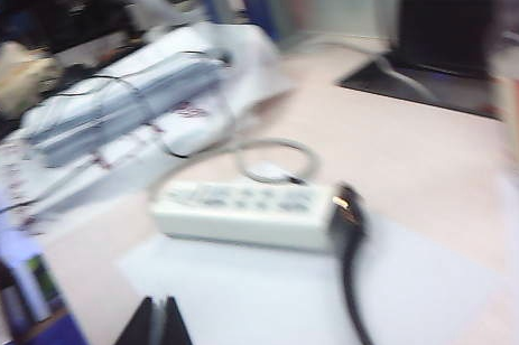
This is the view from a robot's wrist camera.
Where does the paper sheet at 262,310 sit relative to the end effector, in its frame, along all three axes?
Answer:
right by 0.051 m, down by 0.279 m, forward by 0.206 m
